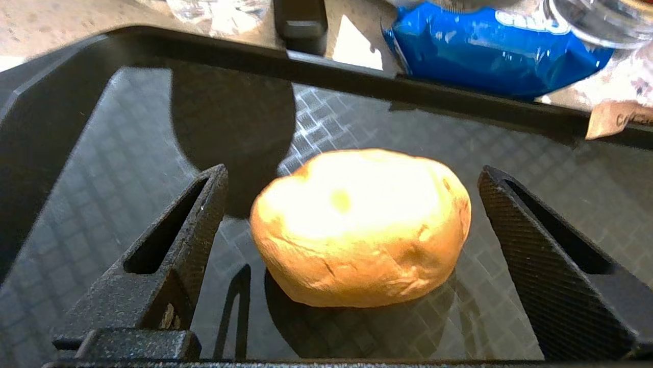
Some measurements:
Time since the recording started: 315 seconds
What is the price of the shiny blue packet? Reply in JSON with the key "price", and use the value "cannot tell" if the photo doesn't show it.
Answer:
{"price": "cannot tell"}
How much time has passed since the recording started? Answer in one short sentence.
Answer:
315 seconds have passed since the recording started.
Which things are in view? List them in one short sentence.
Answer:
In view are a potato-like object, a black tray, two black gripper fingers, a blue packet and some clear items behind the tray.
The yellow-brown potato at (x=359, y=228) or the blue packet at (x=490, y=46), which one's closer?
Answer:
The yellow-brown potato
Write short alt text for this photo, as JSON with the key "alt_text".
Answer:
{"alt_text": "A gripper's two black fingers on either side of a rounded yellow-brown object in a black textured tray"}
